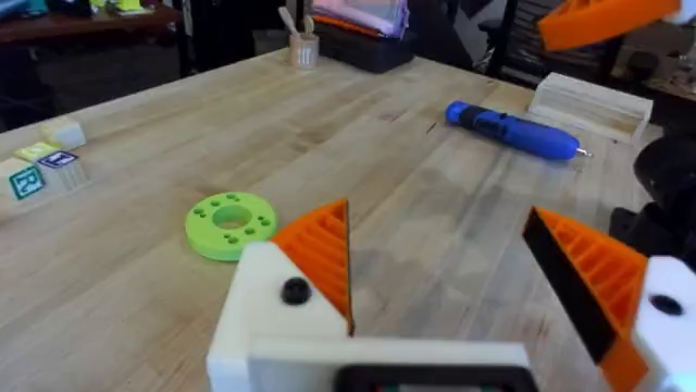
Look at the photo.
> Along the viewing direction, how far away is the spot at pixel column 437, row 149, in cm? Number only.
60.2
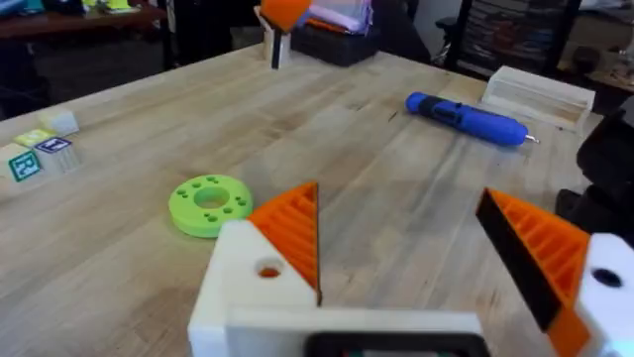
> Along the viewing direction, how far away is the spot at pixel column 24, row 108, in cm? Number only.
126.0
